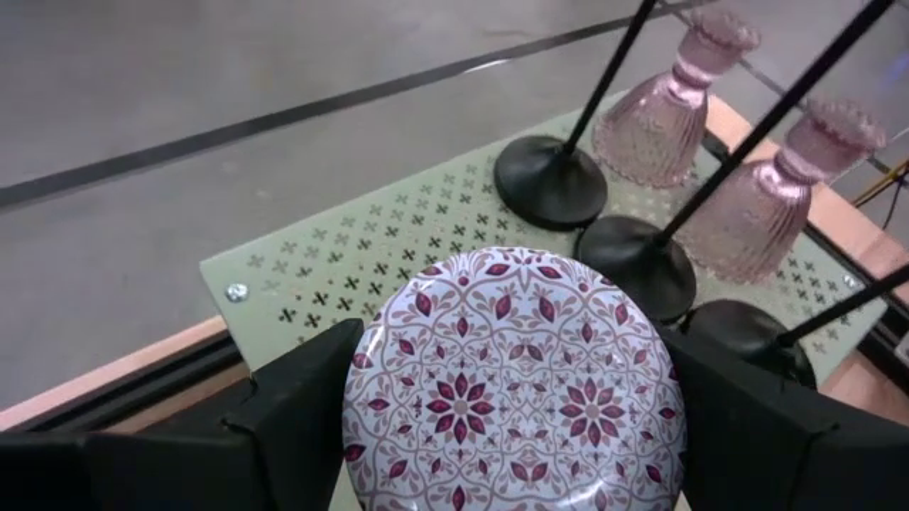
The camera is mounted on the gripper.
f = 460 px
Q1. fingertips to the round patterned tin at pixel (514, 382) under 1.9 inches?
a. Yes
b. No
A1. a

